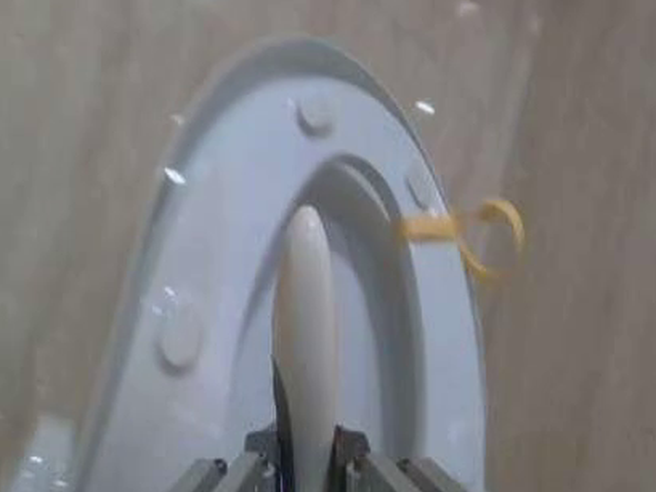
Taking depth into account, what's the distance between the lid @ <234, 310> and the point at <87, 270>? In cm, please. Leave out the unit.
33.3
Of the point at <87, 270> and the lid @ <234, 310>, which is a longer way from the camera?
point at <87, 270>
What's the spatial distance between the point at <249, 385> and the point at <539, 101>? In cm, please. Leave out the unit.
83.6
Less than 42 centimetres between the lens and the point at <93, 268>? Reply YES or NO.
NO
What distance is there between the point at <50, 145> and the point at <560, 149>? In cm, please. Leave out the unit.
85.6
